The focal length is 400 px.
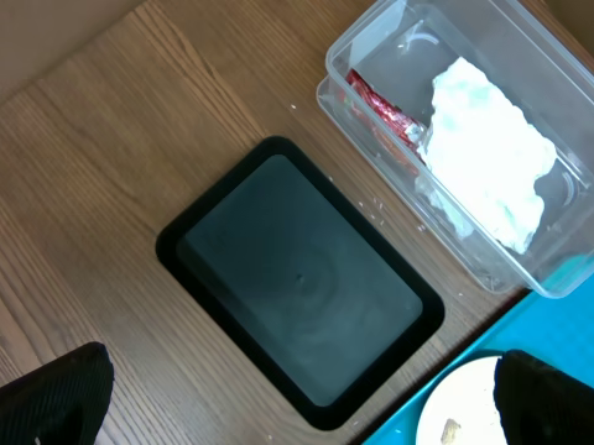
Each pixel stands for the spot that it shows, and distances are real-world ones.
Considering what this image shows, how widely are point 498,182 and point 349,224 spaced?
172mm

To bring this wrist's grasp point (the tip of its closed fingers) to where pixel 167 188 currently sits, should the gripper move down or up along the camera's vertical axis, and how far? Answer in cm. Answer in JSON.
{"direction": "up", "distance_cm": 7.3}

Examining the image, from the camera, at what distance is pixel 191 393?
43.6cm

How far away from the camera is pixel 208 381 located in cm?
43.8

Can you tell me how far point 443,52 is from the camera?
0.48 metres

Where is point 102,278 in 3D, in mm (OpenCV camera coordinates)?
(-216, 62, 448)

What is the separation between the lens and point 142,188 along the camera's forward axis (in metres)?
0.46

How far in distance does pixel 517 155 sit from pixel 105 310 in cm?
49.3

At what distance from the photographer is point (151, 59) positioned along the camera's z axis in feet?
1.57

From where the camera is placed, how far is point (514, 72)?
1.464 ft

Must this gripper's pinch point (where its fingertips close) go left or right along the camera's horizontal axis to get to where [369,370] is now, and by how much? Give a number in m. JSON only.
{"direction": "right", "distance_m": 0.079}

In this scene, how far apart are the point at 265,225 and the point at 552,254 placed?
0.33 metres

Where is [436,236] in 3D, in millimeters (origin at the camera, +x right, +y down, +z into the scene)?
(161, 16, 461)

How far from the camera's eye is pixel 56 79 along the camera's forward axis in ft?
1.55

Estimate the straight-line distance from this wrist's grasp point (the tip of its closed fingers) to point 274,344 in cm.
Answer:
36.3

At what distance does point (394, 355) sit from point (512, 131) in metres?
0.29

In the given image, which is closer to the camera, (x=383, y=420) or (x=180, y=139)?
(x=383, y=420)

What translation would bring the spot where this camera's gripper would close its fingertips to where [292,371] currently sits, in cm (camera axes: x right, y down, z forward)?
(-0.6, 13.0, 34.5)

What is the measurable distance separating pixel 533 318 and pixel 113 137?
1.725ft

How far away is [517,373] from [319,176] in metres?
0.39

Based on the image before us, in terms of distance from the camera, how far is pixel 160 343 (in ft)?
1.45

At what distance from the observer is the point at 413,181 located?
44.1 cm

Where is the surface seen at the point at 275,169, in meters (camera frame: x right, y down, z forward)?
(-0.025, -0.060, 0.465)

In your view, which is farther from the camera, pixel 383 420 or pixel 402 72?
pixel 402 72
